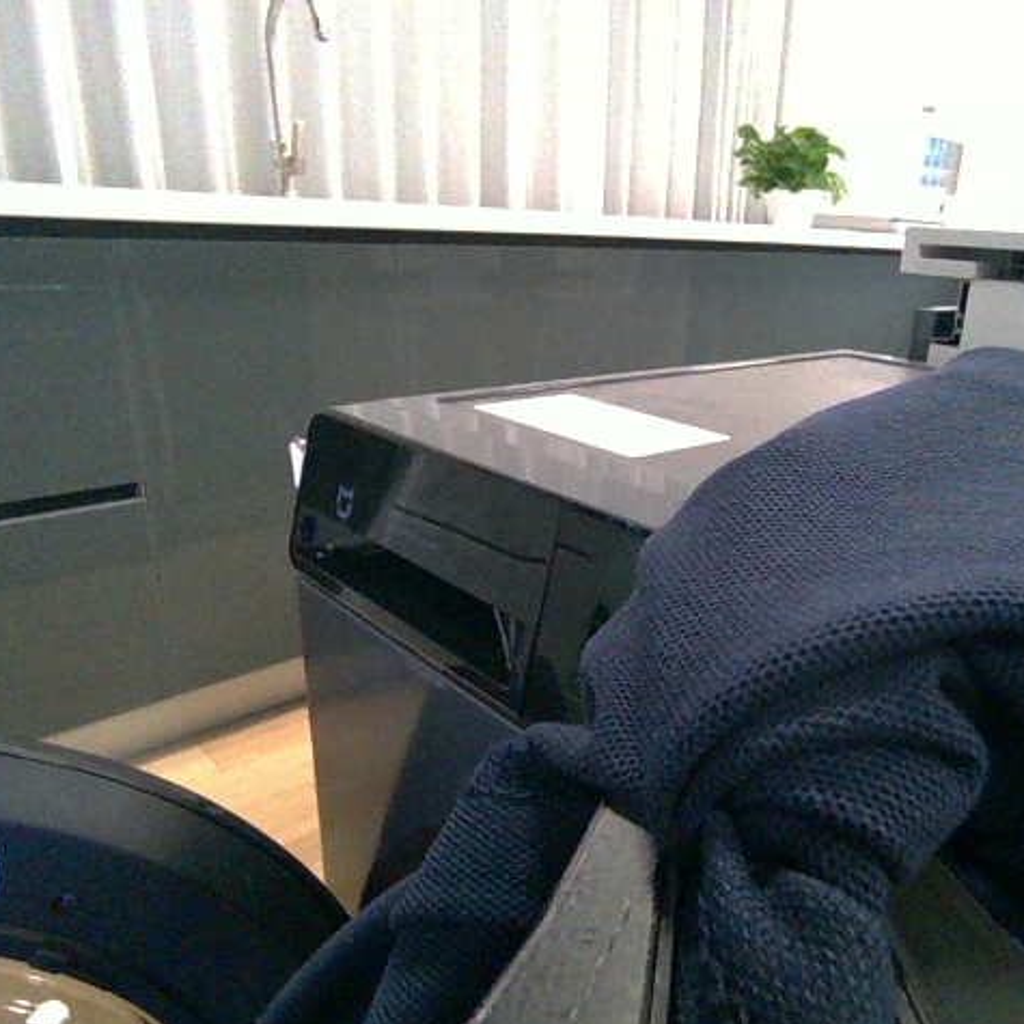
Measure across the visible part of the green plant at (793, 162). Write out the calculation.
Real size ≈ 24.0 cm
Endpoints: (738, 157), (826, 165)
Size in pixels = sqrt((826 - 738)^2 + (165 - 157)^2) = 88 px
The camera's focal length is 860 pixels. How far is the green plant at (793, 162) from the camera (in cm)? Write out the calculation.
Distance from the camera = focal length * real size / size in pixels = 860 * 24.0 / 88 = 234.5 cm
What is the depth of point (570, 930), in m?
0.07
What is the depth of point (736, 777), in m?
0.07
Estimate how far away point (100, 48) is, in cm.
151.2
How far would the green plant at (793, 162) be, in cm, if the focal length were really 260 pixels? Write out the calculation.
Distance from the camera = focal length * real size / size in pixels = 260 * 24.0 / 88 = 70.9 cm
